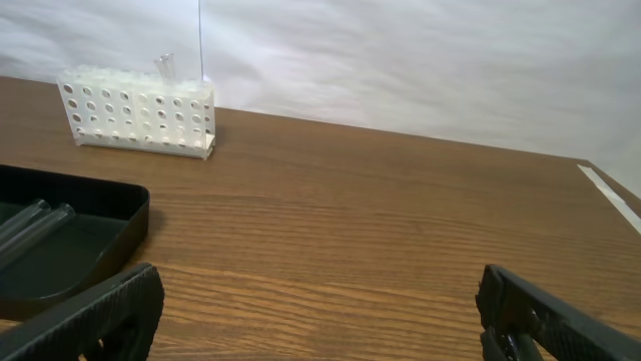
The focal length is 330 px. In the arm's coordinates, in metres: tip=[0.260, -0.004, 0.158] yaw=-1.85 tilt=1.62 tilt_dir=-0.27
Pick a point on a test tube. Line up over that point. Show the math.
Test tube: pixel (25, 240)
Where the gripper would land: below the image
Gap right in the image ≈ -0.255 m
Gap up in the image ≈ 0.136 m
Image right, in the arm's axes = (cos(yaw), sin(yaw)) = (cos(-1.85), sin(-1.85)) = (-0.276, -0.961)
Image up, in the arm's axes = (-sin(yaw), cos(yaw)) = (0.961, -0.276)
Move = gap right * image right + gap up * image up = -0.255 * (-0.276, -0.961) + 0.136 * (0.961, -0.276) = (0.201, 0.208) m
Goal = tip + move = (0.260, -0.004) + (0.201, 0.208) = (0.461, 0.204) m
Length of the move = sqrt(0.201^2 + 0.208^2) = 0.289 m
Lined up before the move (within 0.02 m)? 0.289 >= 0.02, so no
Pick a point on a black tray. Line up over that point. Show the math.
Black tray: pixel (83, 254)
Where the gripper would land: below the image
Gap right in the image ≈ -0.205 m
Gap up in the image ≈ 0.135 m
Image right, in the arm's axes = (cos(yaw), sin(yaw)) = (cos(-1.85), sin(-1.85)) = (-0.276, -0.961)
Image up, in the arm's axes = (-sin(yaw), cos(yaw)) = (0.961, -0.276)
Move = gap right * image right + gap up * image up = -0.205 * (-0.276, -0.961) + 0.135 * (0.961, -0.276) = (0.186, 0.160) m
Goal = tip + move = (0.260, -0.004) + (0.186, 0.160) = (0.446, 0.156) m
Length of the move = sqrt(0.186^2 + 0.160^2) = 0.245 m
Lined up before the move (within 0.02 m)? 0.245 >= 0.02, so no
